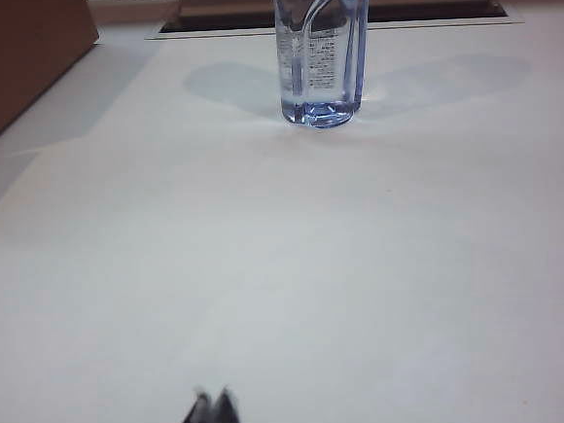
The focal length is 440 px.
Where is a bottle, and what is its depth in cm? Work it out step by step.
Pixel: (321, 27)
Edges: (278, 60), (363, 60)
Apparent size = 363 - 278 = 85 px
Actual size ≈ 6.0 cm
Depth = focal length * actual size / apparent size = 440 * 6.0 / 85 = 31.1 cm
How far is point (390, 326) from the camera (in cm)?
20.7
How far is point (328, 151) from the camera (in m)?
0.313
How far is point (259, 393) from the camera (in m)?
0.189
